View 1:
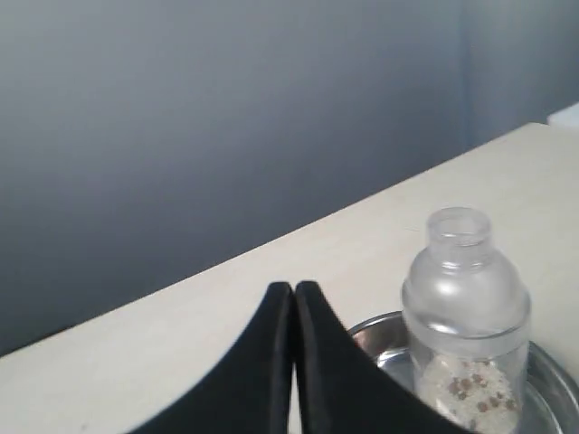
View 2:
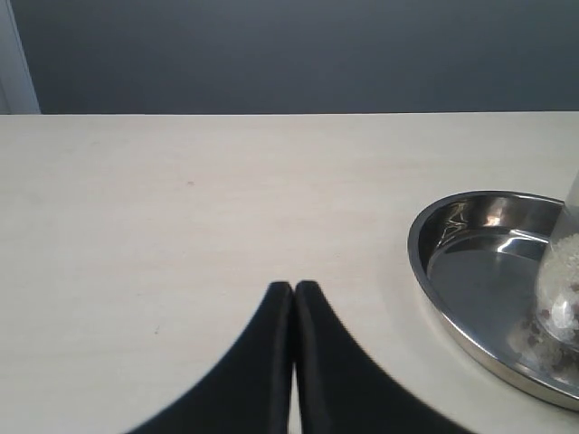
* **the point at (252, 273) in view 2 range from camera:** 36.4 centimetres.
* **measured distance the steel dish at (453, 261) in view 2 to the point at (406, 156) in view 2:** 19.6 centimetres.
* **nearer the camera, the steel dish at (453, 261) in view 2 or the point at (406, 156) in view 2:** The steel dish at (453, 261) in view 2.
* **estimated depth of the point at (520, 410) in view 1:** 35.6 centimetres.
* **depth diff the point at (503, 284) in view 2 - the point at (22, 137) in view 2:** -19.3 centimetres.
